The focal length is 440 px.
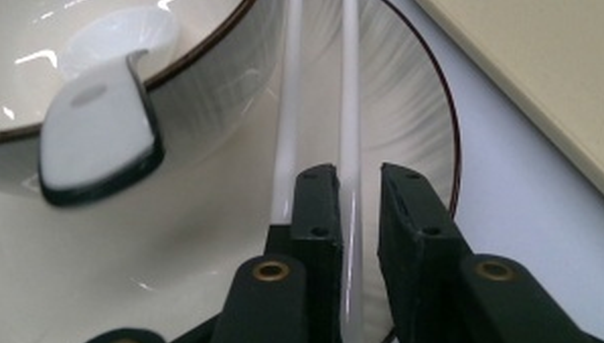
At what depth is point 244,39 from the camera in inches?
3.85

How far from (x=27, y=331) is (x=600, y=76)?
213 millimetres

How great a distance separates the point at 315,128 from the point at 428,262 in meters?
0.090

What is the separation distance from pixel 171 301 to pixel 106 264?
25 mm

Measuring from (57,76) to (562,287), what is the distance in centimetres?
17.3

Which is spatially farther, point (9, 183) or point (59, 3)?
point (59, 3)

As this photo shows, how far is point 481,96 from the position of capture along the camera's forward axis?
0.166 meters

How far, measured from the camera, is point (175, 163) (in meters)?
0.109

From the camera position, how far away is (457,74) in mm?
172

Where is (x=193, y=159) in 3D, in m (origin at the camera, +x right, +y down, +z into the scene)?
(-0.028, -0.003, 0.114)

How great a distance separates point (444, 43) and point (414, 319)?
137mm

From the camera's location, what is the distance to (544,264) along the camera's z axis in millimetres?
133

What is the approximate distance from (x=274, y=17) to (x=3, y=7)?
9.3 centimetres

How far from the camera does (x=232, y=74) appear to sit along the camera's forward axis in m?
0.100

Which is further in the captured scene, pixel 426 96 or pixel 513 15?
pixel 513 15

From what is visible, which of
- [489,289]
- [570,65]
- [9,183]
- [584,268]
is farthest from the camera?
[570,65]

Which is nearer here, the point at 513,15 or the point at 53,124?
the point at 53,124

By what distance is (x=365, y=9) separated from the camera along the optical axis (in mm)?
157

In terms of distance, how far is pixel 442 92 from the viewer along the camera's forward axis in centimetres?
13.2

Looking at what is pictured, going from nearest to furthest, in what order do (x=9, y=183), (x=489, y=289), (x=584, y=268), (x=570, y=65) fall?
(x=489, y=289) → (x=9, y=183) → (x=584, y=268) → (x=570, y=65)

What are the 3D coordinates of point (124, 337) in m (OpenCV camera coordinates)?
(-0.024, 0.023, 0.061)

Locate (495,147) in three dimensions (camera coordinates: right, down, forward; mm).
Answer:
(69, -9, 155)

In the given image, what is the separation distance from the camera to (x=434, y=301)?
7.5 centimetres
